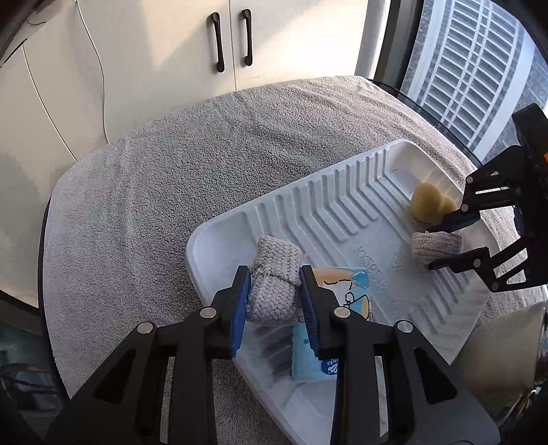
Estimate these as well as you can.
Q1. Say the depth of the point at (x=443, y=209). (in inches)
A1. Close to 6.0 inches.

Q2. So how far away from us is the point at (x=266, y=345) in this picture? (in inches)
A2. Approximately 5.0 inches.

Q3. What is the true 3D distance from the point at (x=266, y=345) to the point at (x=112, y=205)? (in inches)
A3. 8.3 inches

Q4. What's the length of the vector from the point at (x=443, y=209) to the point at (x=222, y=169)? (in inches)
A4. My estimate is 8.9 inches.

